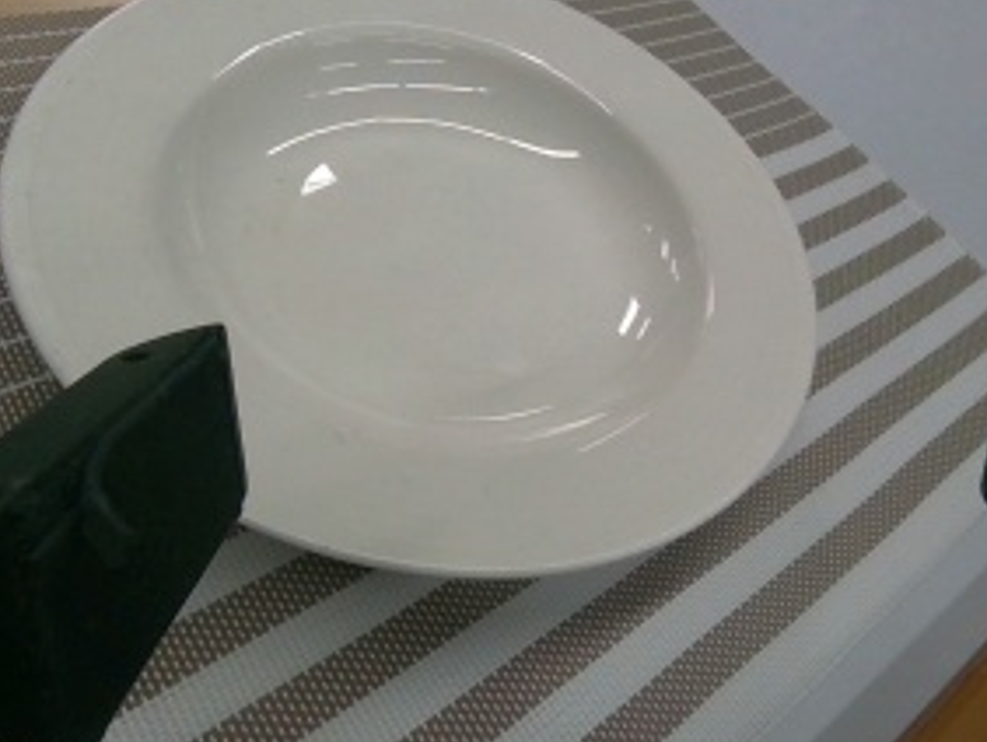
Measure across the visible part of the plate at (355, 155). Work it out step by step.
Physical size: about 20.4 cm
Edges: (102, 24), (728, 501)
Apparent size = sqrt((728 - 102)^2 + (501 - 24)^2) = 787 px
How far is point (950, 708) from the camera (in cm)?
19.3
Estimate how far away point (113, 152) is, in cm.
18.8
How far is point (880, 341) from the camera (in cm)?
27.4
